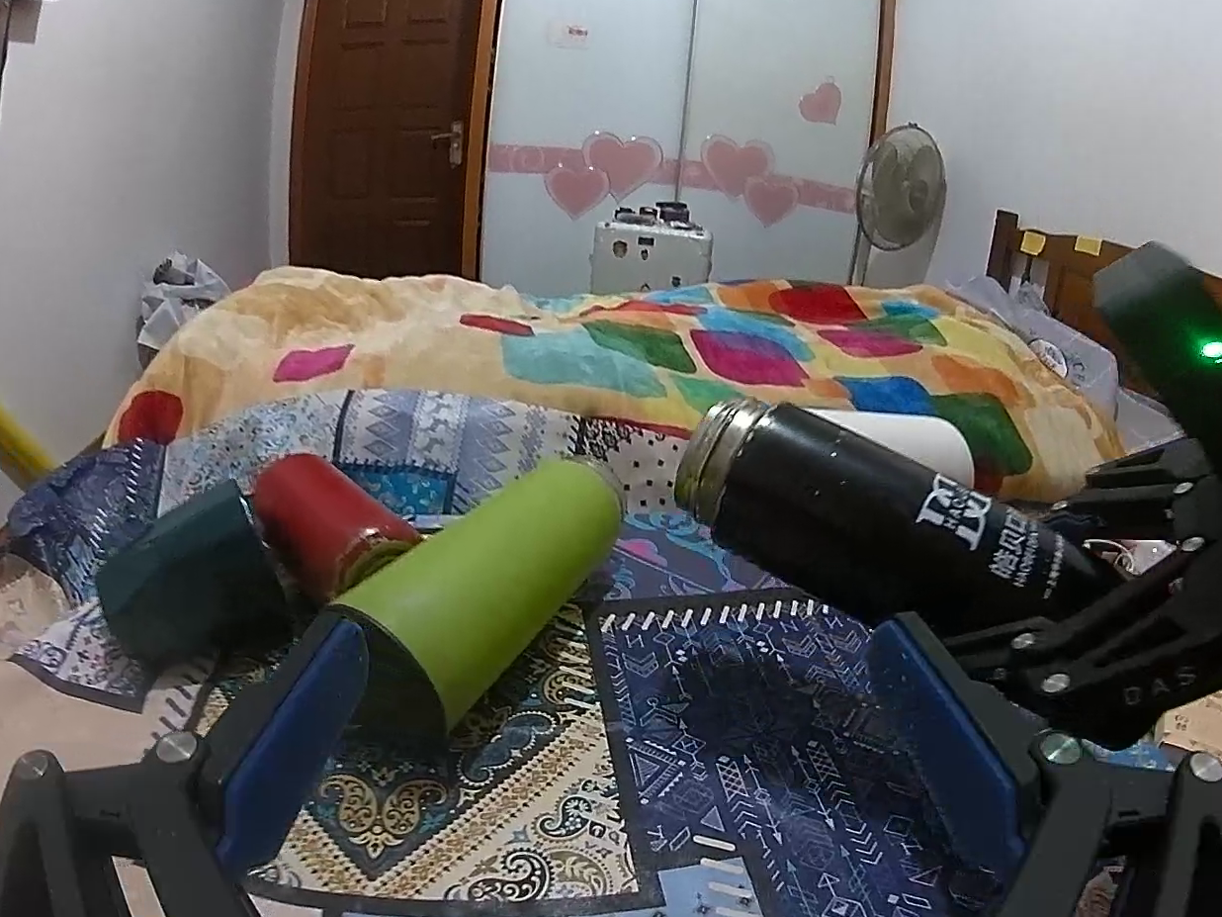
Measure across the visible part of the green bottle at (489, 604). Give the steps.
True size ≈ 5.9 cm
Opposite edges: (441, 531), (521, 652)
Apparent size = √((521 − 441)² + (652 − 531)²) = 145 px
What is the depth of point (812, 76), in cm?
192.8
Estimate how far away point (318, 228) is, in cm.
242.7
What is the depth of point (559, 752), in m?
0.212
